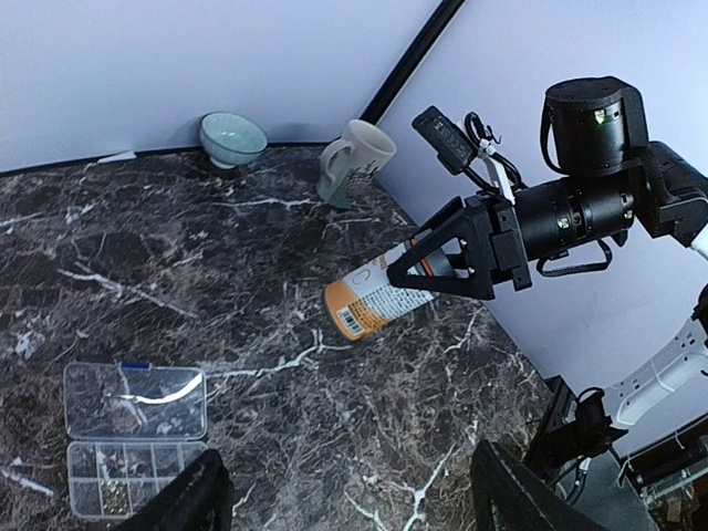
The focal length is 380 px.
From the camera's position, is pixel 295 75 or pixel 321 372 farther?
pixel 295 75

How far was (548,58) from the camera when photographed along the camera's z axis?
0.584 meters

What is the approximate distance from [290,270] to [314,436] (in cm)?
22.6

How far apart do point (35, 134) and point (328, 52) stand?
1.645 ft

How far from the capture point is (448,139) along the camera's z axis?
252 mm

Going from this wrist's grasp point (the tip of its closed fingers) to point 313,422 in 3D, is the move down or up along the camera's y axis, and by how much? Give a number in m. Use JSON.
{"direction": "down", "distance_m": 0.113}

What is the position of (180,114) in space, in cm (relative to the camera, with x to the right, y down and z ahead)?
(-25.5, -23.8, 52.4)

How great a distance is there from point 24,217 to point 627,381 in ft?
2.686

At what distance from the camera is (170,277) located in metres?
0.407

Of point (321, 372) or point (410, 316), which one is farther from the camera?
point (410, 316)

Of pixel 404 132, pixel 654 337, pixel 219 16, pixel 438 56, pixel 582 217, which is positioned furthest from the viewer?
pixel 404 132

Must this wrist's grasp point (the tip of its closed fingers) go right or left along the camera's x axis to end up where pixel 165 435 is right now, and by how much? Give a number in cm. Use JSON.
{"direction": "left", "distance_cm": 16.6}

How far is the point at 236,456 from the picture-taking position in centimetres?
32.0

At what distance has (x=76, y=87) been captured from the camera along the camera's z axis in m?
0.364

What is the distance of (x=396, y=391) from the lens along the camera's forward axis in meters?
0.473

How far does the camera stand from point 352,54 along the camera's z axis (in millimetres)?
658

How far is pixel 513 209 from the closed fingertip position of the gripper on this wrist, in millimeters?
213

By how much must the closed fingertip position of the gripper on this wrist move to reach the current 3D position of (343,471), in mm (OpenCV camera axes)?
(-3, 163, 272)

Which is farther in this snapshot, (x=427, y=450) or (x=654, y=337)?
(x=654, y=337)

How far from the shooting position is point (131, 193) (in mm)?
446

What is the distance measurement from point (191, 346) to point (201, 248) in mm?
140

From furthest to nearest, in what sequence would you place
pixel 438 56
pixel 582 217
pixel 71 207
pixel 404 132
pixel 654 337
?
pixel 404 132 > pixel 438 56 > pixel 654 337 > pixel 71 207 > pixel 582 217

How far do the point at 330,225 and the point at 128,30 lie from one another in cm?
42.8

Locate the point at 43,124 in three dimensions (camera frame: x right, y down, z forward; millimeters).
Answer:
(-393, -186, 364)

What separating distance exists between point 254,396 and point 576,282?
0.632 meters

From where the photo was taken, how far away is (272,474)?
0.327m

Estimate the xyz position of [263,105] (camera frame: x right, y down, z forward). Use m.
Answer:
(-0.145, -0.290, 0.631)
